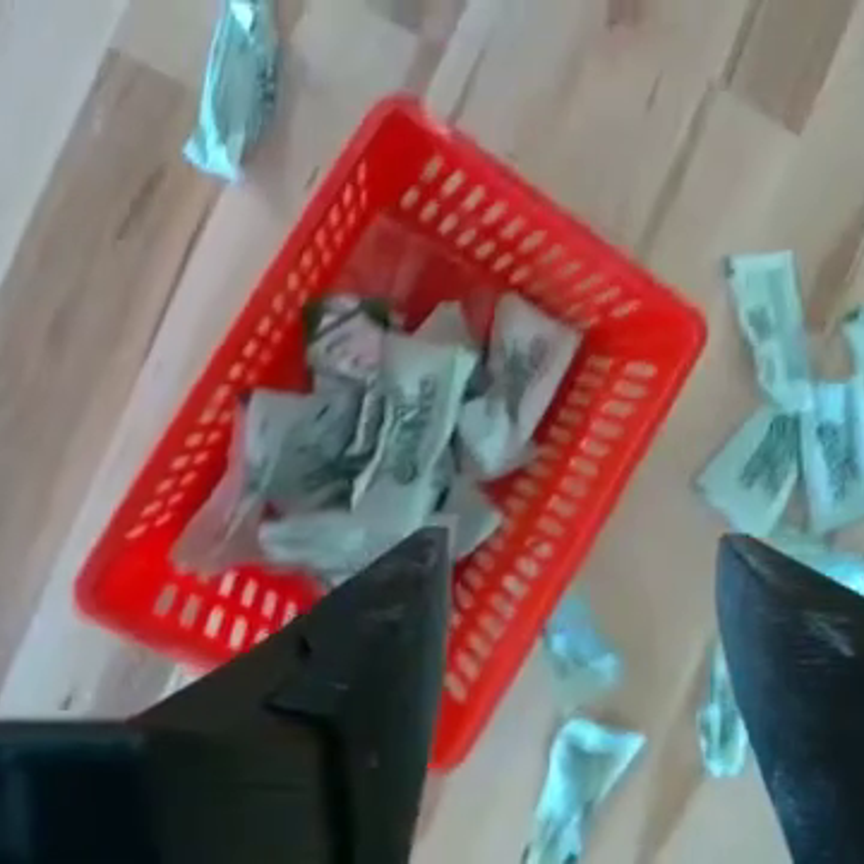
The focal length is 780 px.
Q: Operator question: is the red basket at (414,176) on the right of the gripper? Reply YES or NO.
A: NO
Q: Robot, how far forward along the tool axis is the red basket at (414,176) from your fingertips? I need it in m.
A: 0.142
